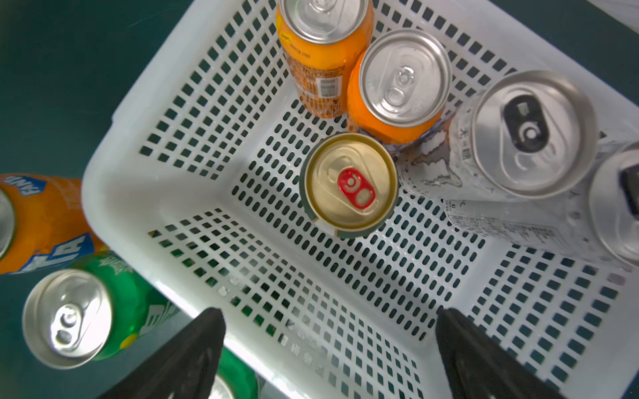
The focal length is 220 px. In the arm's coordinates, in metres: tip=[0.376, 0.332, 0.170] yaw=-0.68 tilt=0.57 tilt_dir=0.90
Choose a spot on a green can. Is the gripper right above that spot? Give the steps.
Green can: at (94, 306)
Where the gripper would land: (327, 260)
Error right in the picture: about -0.143 m
Error up in the picture: about -0.010 m
Picture right, in the arm's axes = (cos(yaw), sin(yaw)) = (cos(-0.68), sin(-0.68)) = (0.778, -0.629)
Picture up, in the arm's axes = (-sin(yaw), cos(yaw)) = (0.629, 0.778)
Move = error right * picture right + error up * picture up = -0.143 * (0.778, -0.629) + (-0.010) * (0.629, 0.778) = (-0.118, 0.082) m
New position = tip + move = (0.376, 0.332) + (-0.118, 0.082) = (0.258, 0.414) m
Distance to move = sqrt((-0.118)^2 + 0.082^2) = 0.144 m
Lined up (within 0.02 m)? 0.144 >= 0.02, so no
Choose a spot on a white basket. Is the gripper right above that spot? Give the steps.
White basket: at (329, 306)
Where the gripper would land: (327, 260)
Error right in the picture: about 0.002 m
Error up in the picture: about -0.036 m
Picture right, in the arm's axes = (cos(yaw), sin(yaw)) = (cos(-0.68), sin(-0.68)) = (0.778, -0.629)
Picture up, in the arm's axes = (-sin(yaw), cos(yaw)) = (0.629, 0.778)
Move = error right * picture right + error up * picture up = 0.002 * (0.778, -0.629) + (-0.036) * (0.629, 0.778) = (-0.021, -0.029) m
New position = tip + move = (0.376, 0.332) + (-0.021, -0.029) = (0.355, 0.303) m
Distance to move = sqrt((-0.021)^2 + (-0.029)^2) = 0.036 m
Lined up (within 0.02 m)? 0.036 >= 0.02, so no
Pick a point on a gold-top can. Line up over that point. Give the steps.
Gold-top can: at (349, 172)
Where the gripper would land: (327, 260)
Error right in the picture: about 0.013 m
Error up in the picture: about 0.067 m
Picture right, in the arm's axes = (cos(yaw), sin(yaw)) = (cos(-0.68), sin(-0.68)) = (0.778, -0.629)
Picture up, in the arm's axes = (-sin(yaw), cos(yaw)) = (0.629, 0.778)
Move = error right * picture right + error up * picture up = 0.013 * (0.778, -0.629) + 0.067 * (0.629, 0.778) = (0.052, 0.044) m
New position = tip + move = (0.376, 0.332) + (0.052, 0.044) = (0.428, 0.376) m
Distance to move = sqrt(0.052^2 + 0.044^2) = 0.068 m
Lined up to begin with (within 0.02 m)? 0.068 >= 0.02, so no
